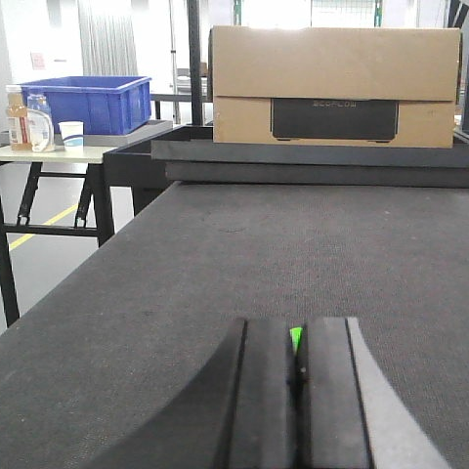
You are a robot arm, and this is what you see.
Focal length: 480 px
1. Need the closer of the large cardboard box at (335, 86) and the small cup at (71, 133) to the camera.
the large cardboard box
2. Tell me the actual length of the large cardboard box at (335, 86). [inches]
19.2 in
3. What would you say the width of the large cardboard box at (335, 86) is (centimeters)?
22.1 cm
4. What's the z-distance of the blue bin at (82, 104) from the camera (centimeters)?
165.9 cm
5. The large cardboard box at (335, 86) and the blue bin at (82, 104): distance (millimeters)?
1083 mm
